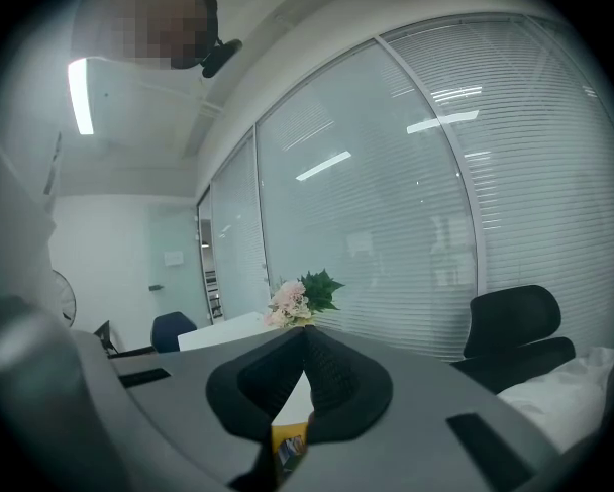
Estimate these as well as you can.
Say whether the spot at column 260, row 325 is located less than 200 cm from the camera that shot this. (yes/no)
Yes

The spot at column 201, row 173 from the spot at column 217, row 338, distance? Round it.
Approximately 245 cm

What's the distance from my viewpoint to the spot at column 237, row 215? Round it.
Approximately 123 cm

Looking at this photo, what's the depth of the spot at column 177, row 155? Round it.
Approximately 204 cm

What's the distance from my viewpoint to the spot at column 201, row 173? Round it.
Approximately 203 cm

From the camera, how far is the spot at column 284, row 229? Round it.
Approximately 88 cm

